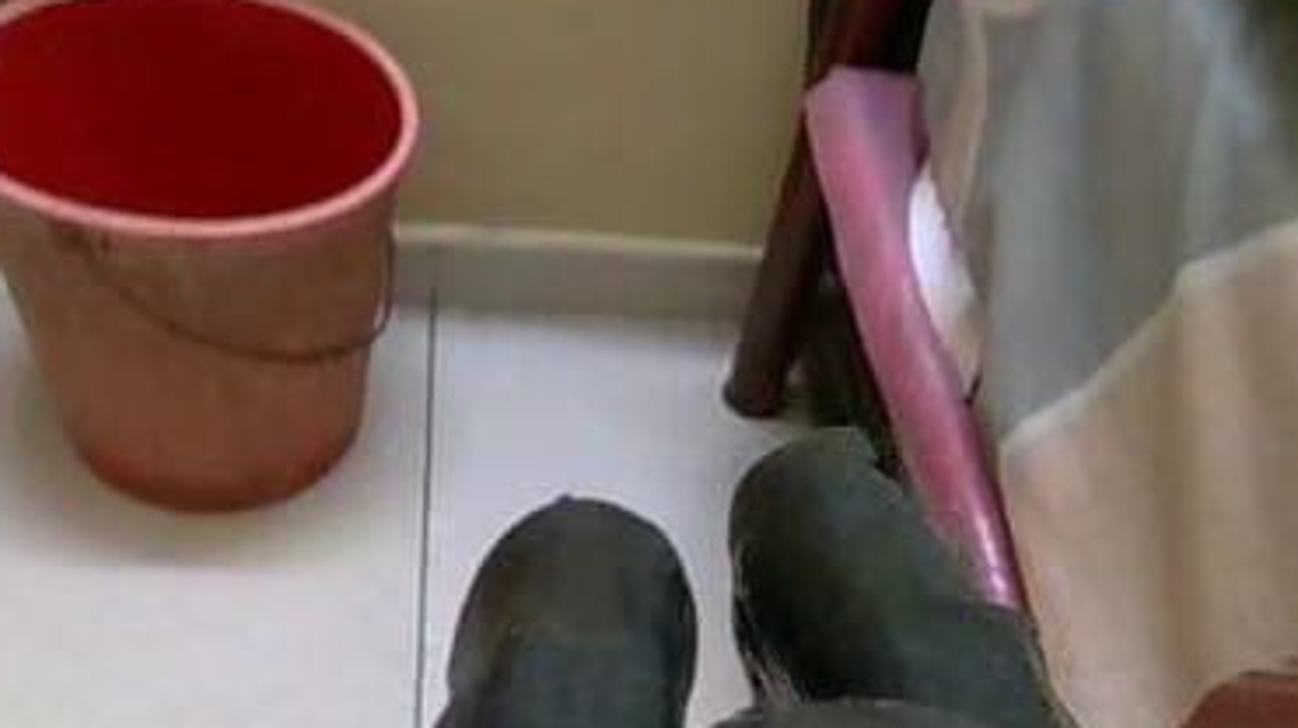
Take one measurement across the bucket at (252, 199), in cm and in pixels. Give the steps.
Physical size ≈ 27.1 cm
Edges: (18, 310), (414, 124)
Apparent size = √((414 − 18)² + (310 − 124)²) = 438 px
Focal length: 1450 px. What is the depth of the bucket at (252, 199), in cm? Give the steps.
Distance = focal length × physical size / apparent size = 1450 × 27.1 / 438 = 89.7 cm
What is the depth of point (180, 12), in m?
0.96
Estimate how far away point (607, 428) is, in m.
1.12
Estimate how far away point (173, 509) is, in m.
1.02
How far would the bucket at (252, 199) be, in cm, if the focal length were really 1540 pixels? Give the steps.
Distance = focal length × physical size / apparent size = 1540 × 27.1 / 438 = 95.3 cm
